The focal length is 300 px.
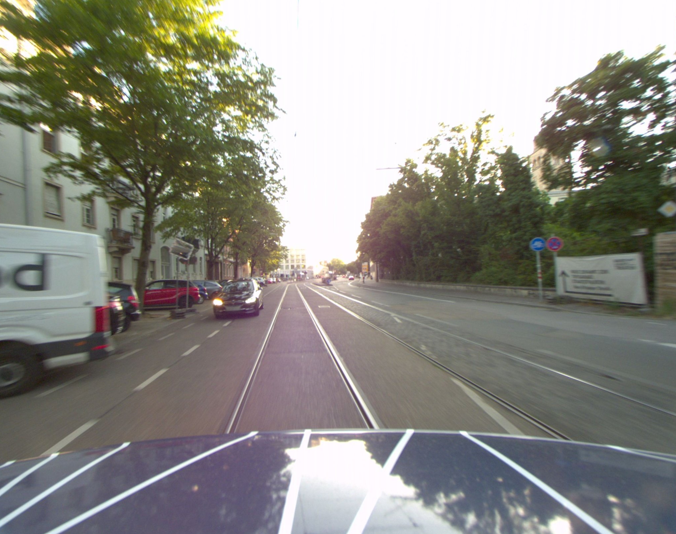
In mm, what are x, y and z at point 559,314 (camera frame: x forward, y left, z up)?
(12625, -8487, -1866)

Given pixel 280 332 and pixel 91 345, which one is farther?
pixel 280 332

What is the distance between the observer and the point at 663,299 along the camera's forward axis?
1063 centimetres

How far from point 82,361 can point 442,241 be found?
941 inches

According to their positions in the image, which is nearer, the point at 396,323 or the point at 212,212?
the point at 396,323

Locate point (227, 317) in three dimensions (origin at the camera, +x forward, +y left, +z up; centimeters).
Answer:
(1284, 496, -226)

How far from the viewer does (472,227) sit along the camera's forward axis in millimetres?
23160

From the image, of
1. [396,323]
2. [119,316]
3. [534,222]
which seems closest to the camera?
[119,316]

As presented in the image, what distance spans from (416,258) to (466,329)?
73.5 feet

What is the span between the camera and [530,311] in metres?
13.4

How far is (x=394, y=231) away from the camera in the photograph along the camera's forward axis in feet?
102

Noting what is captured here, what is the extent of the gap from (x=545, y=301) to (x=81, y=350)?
18369 mm

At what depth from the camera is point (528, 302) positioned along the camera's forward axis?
15.8 meters

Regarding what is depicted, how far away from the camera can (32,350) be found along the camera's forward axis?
157 inches

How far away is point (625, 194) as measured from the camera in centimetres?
1194

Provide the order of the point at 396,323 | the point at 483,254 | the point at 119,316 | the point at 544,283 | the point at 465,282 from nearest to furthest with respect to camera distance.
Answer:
the point at 119,316
the point at 396,323
the point at 544,283
the point at 483,254
the point at 465,282

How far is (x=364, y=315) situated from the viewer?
1211 centimetres

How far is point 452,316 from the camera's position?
38.1ft

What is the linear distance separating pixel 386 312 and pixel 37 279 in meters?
11.4

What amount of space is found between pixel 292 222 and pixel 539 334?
29990 mm

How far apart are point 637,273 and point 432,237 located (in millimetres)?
12766

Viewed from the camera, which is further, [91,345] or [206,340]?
[206,340]

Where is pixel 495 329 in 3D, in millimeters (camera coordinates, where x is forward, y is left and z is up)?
(9275, -4505, -1832)
